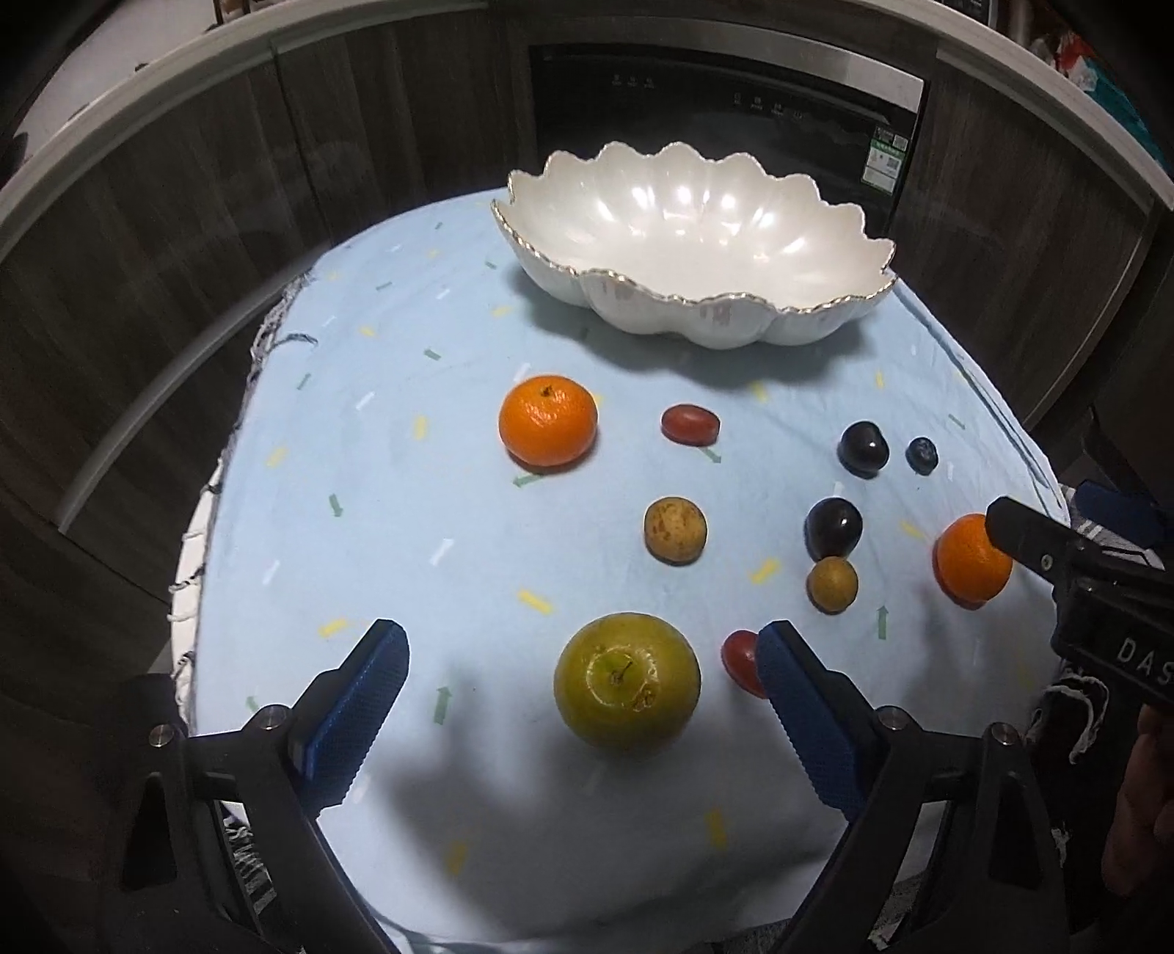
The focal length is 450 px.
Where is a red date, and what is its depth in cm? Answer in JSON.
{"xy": [690, 424], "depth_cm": 21.5}
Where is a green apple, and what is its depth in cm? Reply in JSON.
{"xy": [626, 678], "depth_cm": 12.6}
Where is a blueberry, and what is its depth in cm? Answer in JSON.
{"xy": [922, 453], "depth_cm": 20.0}
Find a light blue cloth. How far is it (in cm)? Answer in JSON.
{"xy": [412, 514], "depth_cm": 20.4}
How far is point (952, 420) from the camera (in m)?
0.223
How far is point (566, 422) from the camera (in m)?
0.197
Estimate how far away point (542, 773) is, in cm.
14.3
